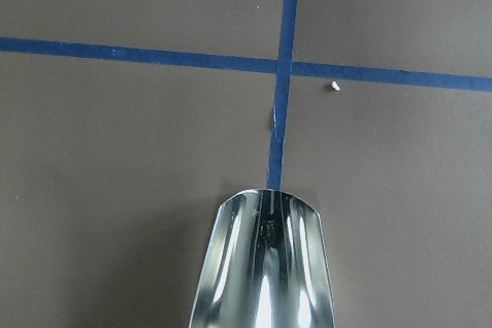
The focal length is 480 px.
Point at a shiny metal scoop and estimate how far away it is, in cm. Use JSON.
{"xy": [262, 319], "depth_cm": 31.7}
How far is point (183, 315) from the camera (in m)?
0.35
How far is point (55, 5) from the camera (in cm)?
34.1
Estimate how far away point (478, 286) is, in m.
0.35
